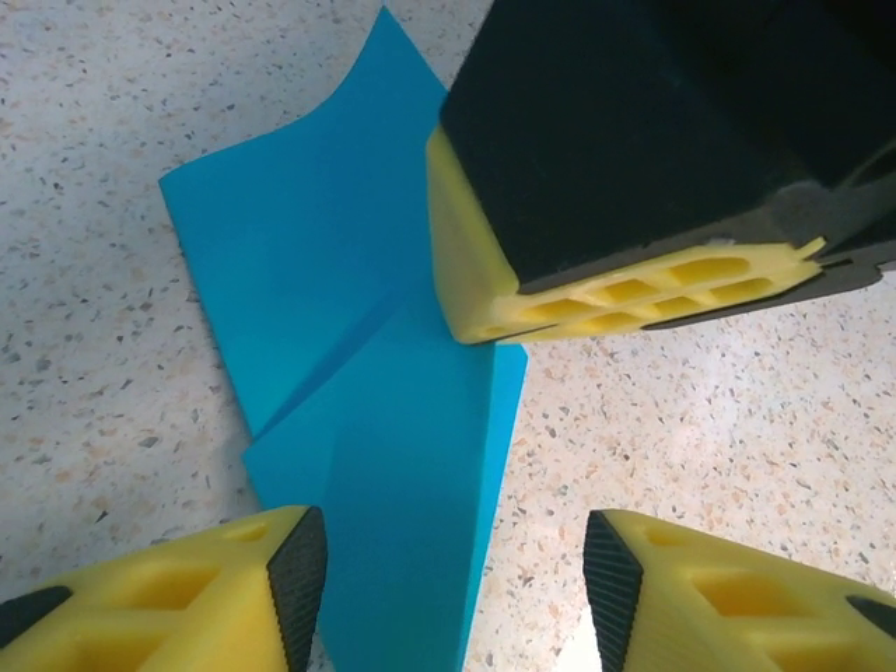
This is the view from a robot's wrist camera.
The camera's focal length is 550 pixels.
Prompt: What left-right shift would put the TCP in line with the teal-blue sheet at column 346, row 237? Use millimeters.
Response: left 38 mm

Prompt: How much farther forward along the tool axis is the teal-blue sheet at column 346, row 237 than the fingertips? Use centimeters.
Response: 11.1 cm

